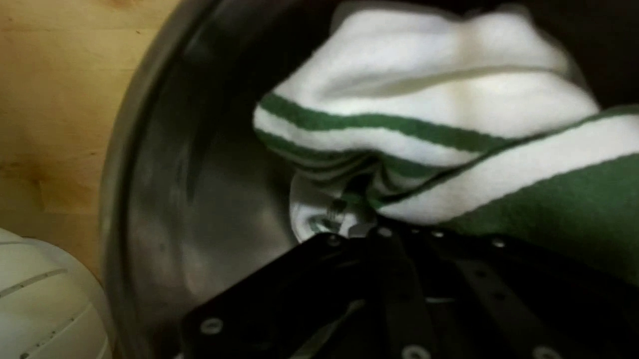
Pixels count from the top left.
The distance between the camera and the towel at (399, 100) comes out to 10.7 centimeters.
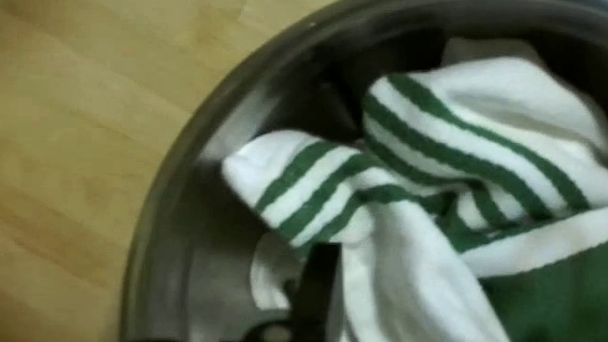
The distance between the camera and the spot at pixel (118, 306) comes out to 33.3 centimeters.
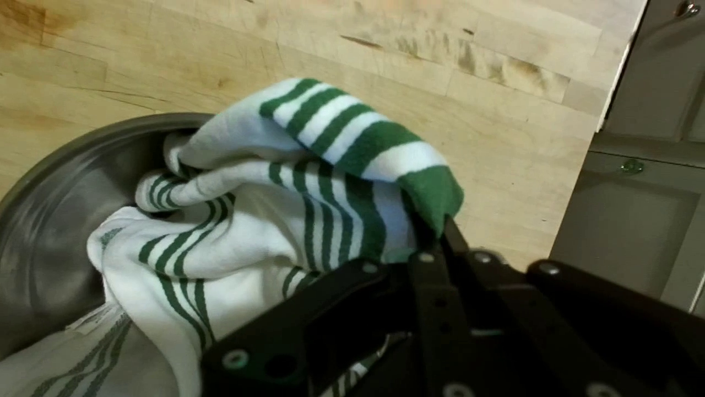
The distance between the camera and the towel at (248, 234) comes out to 20.2 centimeters.
